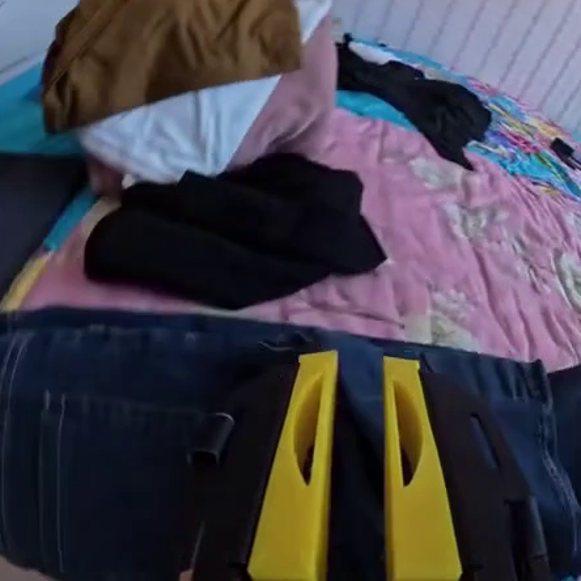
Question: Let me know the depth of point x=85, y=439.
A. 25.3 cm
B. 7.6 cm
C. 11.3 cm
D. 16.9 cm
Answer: A

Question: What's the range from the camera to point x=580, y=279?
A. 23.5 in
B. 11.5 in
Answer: A

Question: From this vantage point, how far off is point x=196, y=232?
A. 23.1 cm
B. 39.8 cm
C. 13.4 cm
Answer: B

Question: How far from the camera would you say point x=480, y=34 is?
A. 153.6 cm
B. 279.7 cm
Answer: A

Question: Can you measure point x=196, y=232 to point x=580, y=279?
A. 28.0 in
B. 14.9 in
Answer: A

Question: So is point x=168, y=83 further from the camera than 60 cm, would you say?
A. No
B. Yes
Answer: A

